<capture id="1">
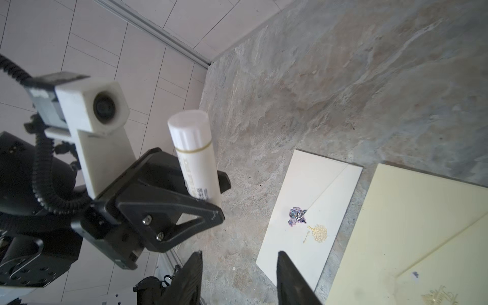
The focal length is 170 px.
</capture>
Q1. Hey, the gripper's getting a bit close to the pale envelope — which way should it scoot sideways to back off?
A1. left

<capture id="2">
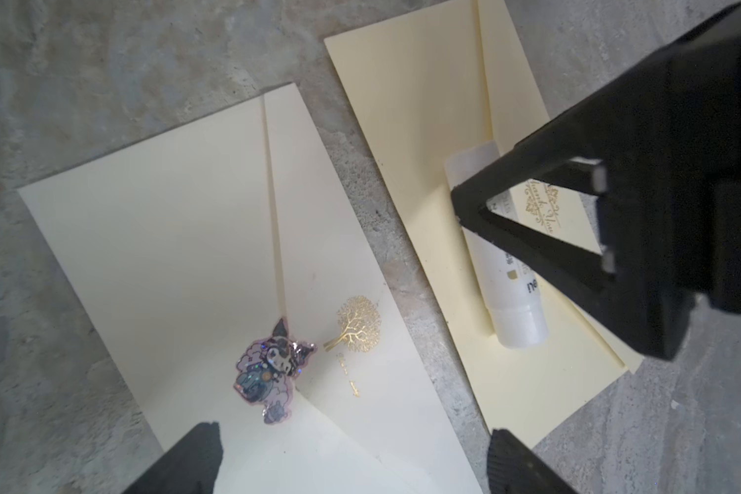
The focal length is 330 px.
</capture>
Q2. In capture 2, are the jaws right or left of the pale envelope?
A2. right

